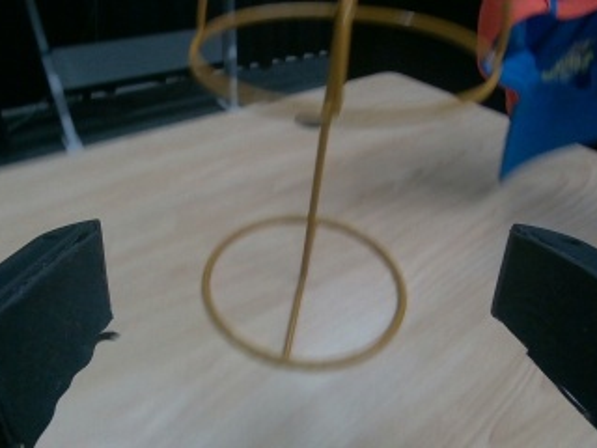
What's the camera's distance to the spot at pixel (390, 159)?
49.3 centimeters
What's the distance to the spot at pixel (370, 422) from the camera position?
24.3 centimeters
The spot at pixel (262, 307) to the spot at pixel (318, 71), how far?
232.7 centimeters
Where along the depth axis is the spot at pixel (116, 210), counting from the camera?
38.1 centimeters
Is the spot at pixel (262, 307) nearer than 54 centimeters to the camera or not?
Yes
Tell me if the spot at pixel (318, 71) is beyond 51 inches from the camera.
Yes
